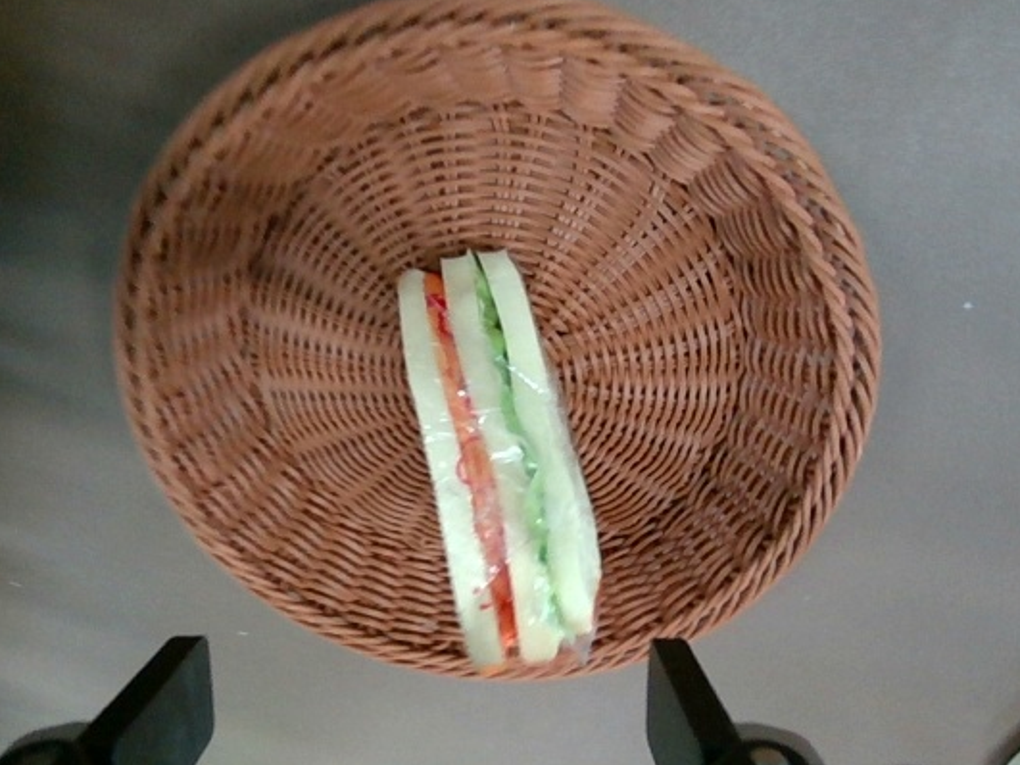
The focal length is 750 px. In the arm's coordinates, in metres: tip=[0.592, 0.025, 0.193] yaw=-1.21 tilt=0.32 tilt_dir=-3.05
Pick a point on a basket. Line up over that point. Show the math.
Basket: pixel (256, 227)
Spot straight below the gripper: (483, 405)
Gap right in the picture: about -0.096 m
Gap up in the picture: about 0.049 m
Picture right, in the arm's axes = (cos(yaw), sin(yaw)) = (cos(-1.21), sin(-1.21)) = (0.353, -0.936)
Picture up, in the arm's axes = (-sin(yaw), cos(yaw)) = (0.936, 0.353)
Move = gap right * picture right + gap up * picture up = -0.096 * (0.353, -0.936) + 0.049 * (0.936, 0.353) = (0.012, 0.107) m
New position = tip + move = (0.592, 0.025) + (0.012, 0.107) = (0.604, 0.132) m
Distance to move = sqrt(0.012^2 + 0.107^2) = 0.108 m
Lined up before moving (within 0.02 m)? 0.108 >= 0.02, so no
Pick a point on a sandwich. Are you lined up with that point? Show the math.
Sandwich: pixel (500, 468)
Spot straight below the gripper: (483, 405)
Gap right in the picture: about 0.007 m
Gap up in the picture: about -0.018 m
Picture right, in the arm's axes = (cos(yaw), sin(yaw)) = (cos(-1.21), sin(-1.21)) = (0.353, -0.936)
Picture up, in the arm's axes = (-sin(yaw), cos(yaw)) = (0.936, 0.353)
Move = gap right * picture right + gap up * picture up = 0.007 * (0.353, -0.936) + (-0.018) * (0.936, 0.353) = (-0.014, -0.013) m
New position = tip + move = (0.592, 0.025) + (-0.014, -0.013) = (0.578, 0.012) m
Distance to move = sqrt((-0.014)^2 + (-0.013)^2) = 0.019 m
Lined up (within 0.02 m)? 0.019 < 0.02, so yes
